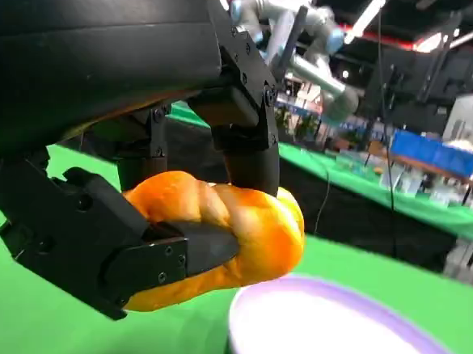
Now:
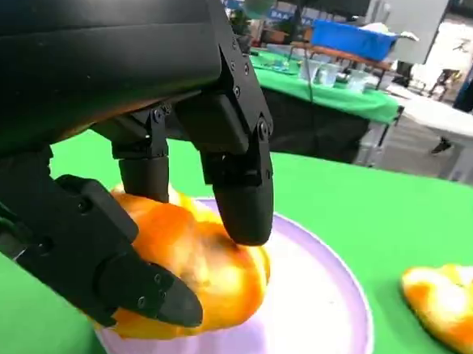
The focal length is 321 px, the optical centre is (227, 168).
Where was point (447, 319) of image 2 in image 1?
out of view
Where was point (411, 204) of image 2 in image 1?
out of view
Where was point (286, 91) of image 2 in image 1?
[366, 195]
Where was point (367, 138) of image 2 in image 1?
[454, 255]
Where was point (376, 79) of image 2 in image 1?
[461, 196]
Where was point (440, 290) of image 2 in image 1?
out of view
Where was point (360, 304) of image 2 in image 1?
out of view
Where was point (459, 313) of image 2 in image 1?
out of view
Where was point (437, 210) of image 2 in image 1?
out of view
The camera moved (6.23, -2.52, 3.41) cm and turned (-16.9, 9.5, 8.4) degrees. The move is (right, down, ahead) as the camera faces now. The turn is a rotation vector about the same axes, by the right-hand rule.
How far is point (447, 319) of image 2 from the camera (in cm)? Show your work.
In image 1: out of view, so can't triangulate
Depth ≈ 22.9 cm
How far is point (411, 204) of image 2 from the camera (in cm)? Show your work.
In image 1: out of view, so can't triangulate
Depth ≈ 46.9 cm
